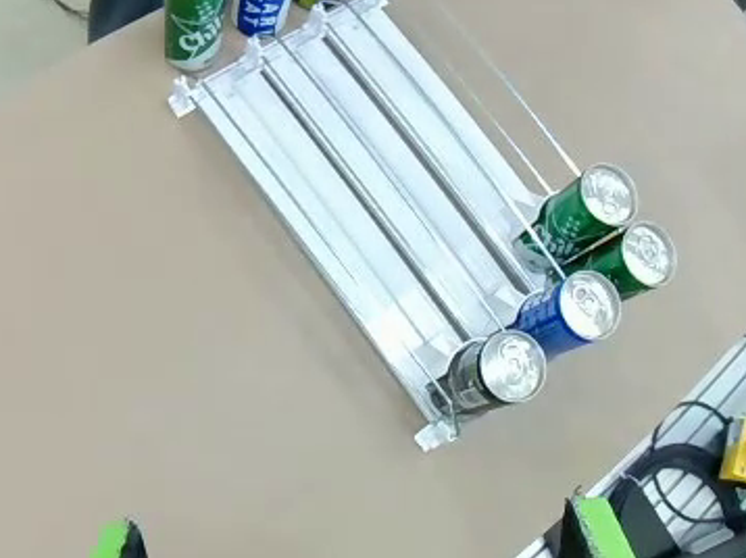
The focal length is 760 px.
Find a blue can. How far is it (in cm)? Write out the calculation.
Pixel: (578, 311)
Edge pixels: (553, 286), (583, 343)
Size in pixels = √((583 - 553)² + (343 - 286)²) = 64 px
Actual size ≈ 4.7 cm
Depth = focal length × actual size / size in pixels = 760 × 4.7 / 64 = 55.8 cm
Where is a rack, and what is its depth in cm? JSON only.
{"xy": [403, 198], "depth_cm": 66.4}
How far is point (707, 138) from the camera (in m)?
0.756
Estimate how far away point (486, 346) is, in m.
0.522
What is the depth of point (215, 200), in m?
0.641
